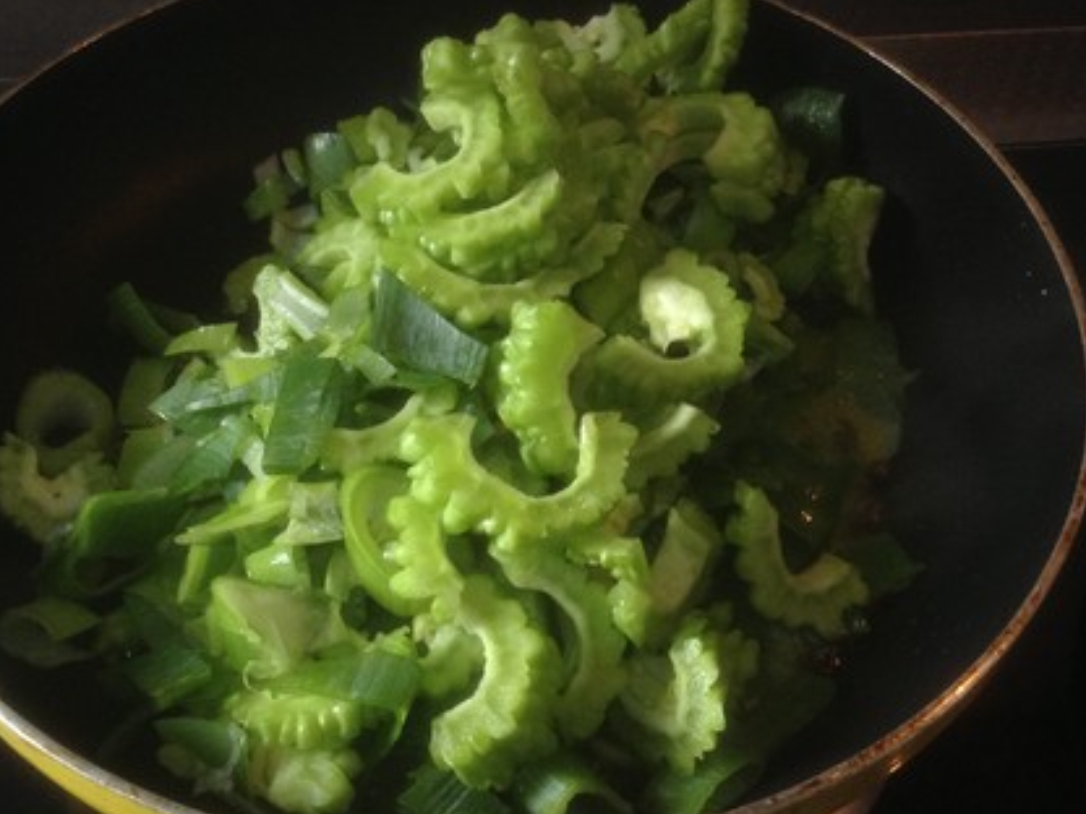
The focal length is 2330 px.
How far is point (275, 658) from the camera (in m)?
0.509
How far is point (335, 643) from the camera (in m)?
0.515
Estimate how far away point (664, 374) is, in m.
0.526
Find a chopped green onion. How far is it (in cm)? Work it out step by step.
Position in the image: (304, 410)
Edge pixels: (283, 470), (322, 358)
Apparent size = √((322 - 283)² + (470 - 358)²) = 119 px
Real size ≈ 2.7 cm
Depth = focal length · real size / apparent size = 2330 · 2.7 / 119 = 52.9 cm
